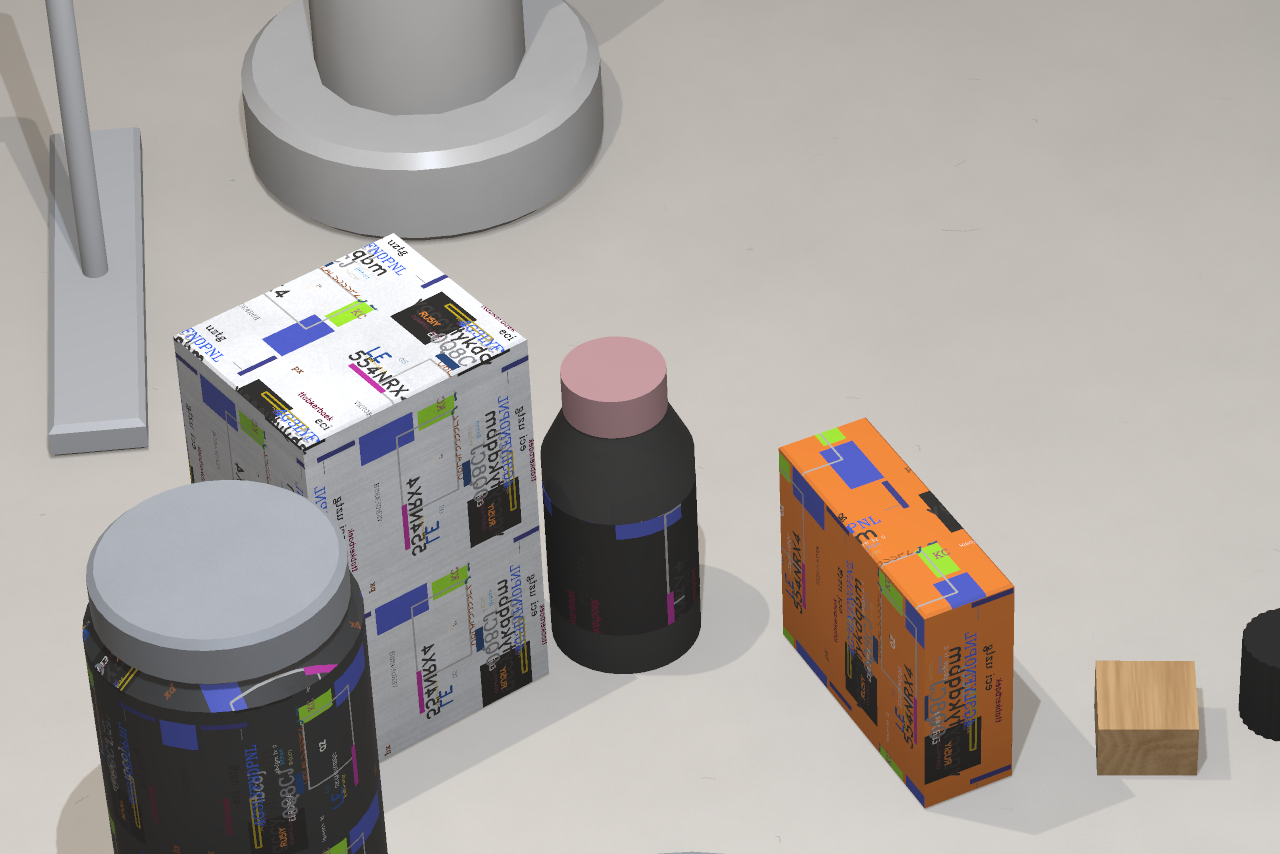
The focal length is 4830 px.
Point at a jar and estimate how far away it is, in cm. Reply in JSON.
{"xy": [232, 677], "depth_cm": 120.4}
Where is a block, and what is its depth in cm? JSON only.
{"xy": [1146, 718], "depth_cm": 135.3}
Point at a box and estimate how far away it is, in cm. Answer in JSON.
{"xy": [897, 611], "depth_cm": 132.5}
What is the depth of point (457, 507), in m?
1.342
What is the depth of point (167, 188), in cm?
159.9
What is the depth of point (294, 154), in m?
1.563
